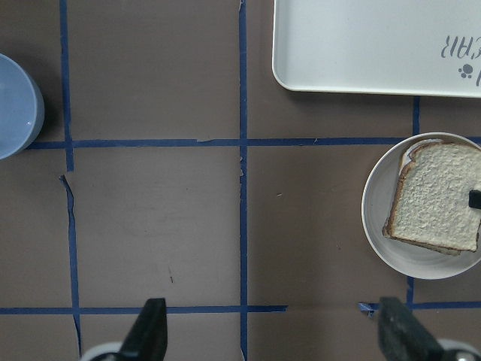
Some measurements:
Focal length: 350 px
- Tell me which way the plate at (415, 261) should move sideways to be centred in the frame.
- left
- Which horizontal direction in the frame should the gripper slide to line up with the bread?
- right
